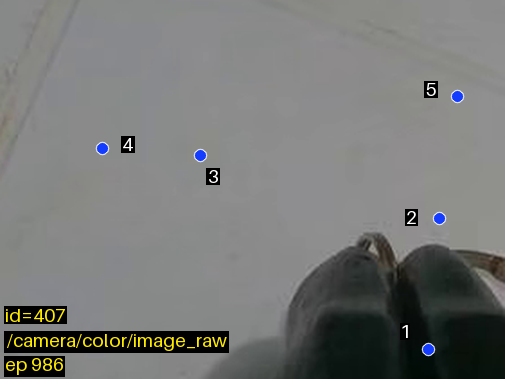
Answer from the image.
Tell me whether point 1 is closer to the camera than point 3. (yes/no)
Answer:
Yes.
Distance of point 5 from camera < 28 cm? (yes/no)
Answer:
Yes.
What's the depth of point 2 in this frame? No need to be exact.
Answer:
13 cm.
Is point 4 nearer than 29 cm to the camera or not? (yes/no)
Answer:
Yes.
